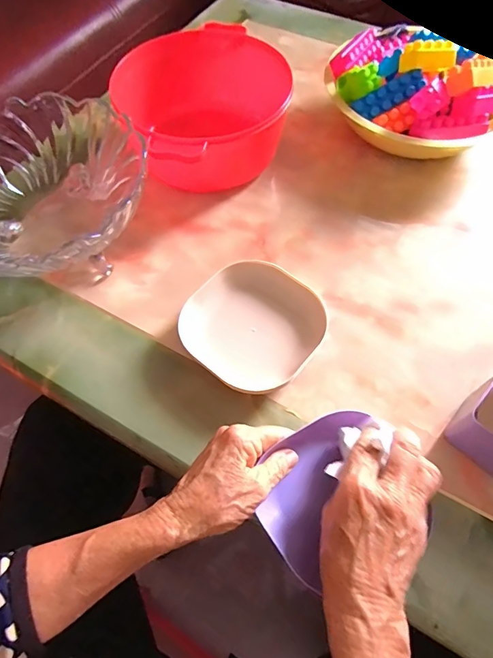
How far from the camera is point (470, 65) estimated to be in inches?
17.46

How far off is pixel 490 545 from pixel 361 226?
346mm

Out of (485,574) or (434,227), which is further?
(434,227)

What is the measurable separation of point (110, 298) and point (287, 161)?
0.951ft

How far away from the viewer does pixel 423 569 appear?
326mm

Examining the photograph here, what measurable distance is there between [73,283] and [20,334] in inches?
3.08

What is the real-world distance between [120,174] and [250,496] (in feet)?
1.228

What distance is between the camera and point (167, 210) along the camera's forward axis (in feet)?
1.678

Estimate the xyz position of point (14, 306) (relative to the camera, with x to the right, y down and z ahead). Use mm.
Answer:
(-258, -25, 445)

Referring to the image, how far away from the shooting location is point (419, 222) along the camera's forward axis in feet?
1.596

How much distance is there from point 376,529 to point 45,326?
371mm

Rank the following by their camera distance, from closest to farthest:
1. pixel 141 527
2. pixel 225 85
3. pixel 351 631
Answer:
pixel 351 631
pixel 141 527
pixel 225 85

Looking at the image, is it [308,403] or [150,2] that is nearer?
[308,403]

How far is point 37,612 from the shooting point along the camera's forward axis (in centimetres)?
26.5

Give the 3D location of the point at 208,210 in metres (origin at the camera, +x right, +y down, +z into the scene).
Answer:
(-0.048, -0.150, 0.505)

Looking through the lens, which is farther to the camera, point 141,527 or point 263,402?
point 263,402

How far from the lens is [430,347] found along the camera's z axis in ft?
1.347

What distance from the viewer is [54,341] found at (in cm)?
42.2

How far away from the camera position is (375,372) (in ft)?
1.314

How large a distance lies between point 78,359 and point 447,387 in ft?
1.211

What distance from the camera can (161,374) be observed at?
40.0 centimetres

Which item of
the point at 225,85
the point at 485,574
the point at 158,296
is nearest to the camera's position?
the point at 485,574

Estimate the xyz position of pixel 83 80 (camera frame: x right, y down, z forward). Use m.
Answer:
(-0.395, -0.601, 0.970)
